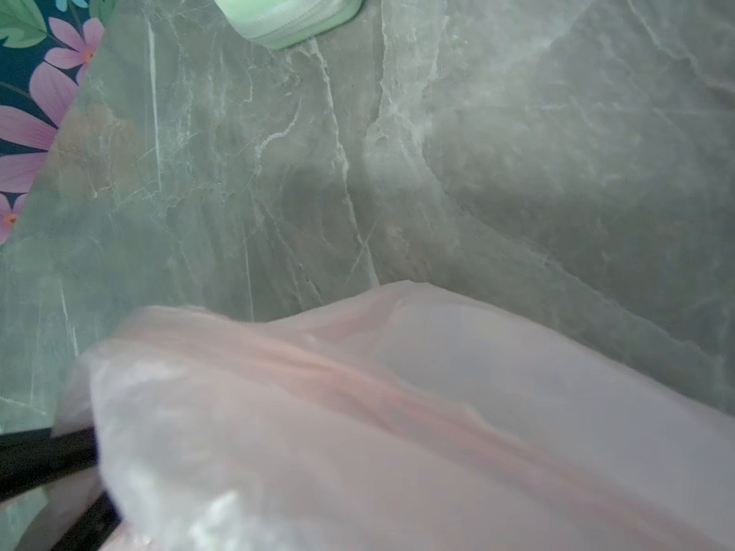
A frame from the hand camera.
- Tell me the distance from the camera to pixel <450, 186>. I need it in inches.
- ~5.5 inches.
- Tell me the distance from the camera to the pale green case near <288, 21>. I need it in inches.
- ~6.5 inches.
- Tell me the distance from the camera to pixel <724, 312>. I need it in inches.
- ~3.7 inches.
